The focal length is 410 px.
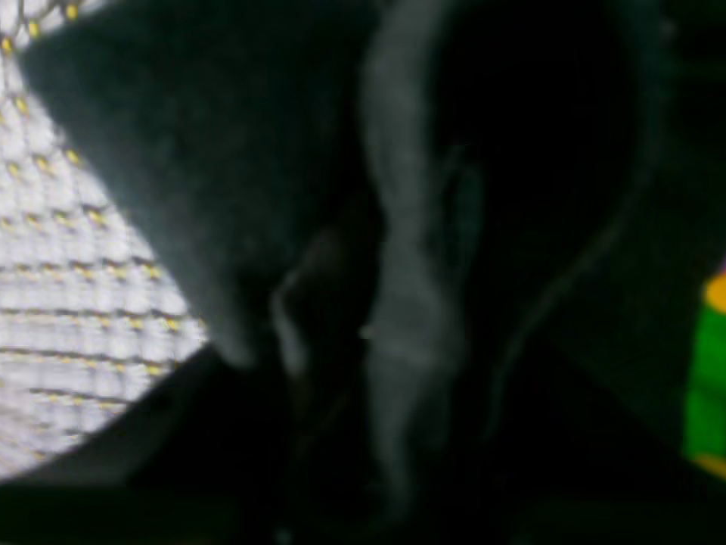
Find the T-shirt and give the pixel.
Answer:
(203, 167)

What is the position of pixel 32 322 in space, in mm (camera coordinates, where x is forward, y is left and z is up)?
(265, 210, -32)

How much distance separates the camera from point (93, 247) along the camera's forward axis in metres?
0.21

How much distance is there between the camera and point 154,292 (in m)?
0.20

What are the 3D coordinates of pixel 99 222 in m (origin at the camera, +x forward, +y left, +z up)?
(0.206, 0.130, 0.025)

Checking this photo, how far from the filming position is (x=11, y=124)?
0.22 metres

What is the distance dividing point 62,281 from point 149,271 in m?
0.08

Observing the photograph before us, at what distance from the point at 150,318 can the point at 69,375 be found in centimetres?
10.4

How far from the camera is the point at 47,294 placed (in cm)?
24.7

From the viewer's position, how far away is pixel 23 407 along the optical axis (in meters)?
0.30

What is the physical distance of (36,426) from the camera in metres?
0.30

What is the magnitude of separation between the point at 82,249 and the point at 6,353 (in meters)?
0.15

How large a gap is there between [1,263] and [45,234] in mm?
62

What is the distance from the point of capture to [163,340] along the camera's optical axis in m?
0.21

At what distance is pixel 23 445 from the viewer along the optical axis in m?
0.33
